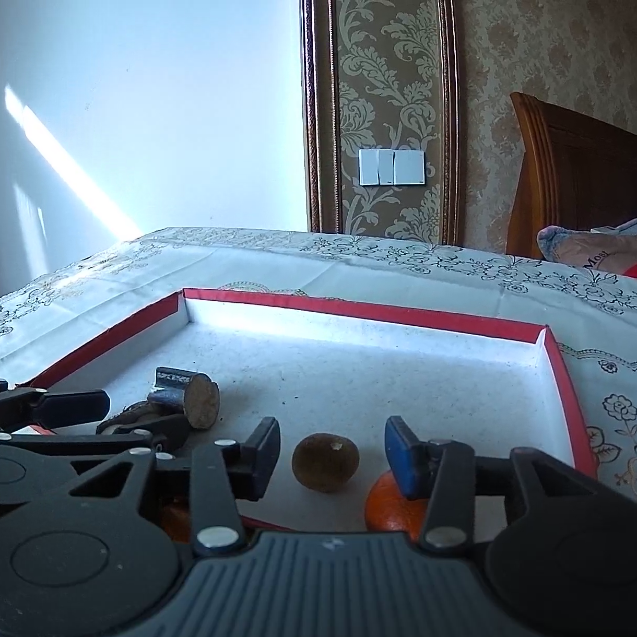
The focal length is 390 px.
6.6 cm wide hole, the small brown round fruit at (325, 462) pass or not
Return JSON.
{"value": true}
How far back from the lens is the wooden headboard at (604, 178) (centimeters)? Return JSON.
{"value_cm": 102}
Please determine how far apart the wooden headboard at (604, 178) and the orange fruit at (387, 504) are. (in centimeters) Return JSON.
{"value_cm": 141}
Which is at less depth: the small brown round fruit at (325, 462) or the orange fruit at (387, 504)? Return JSON.
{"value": "orange fruit"}
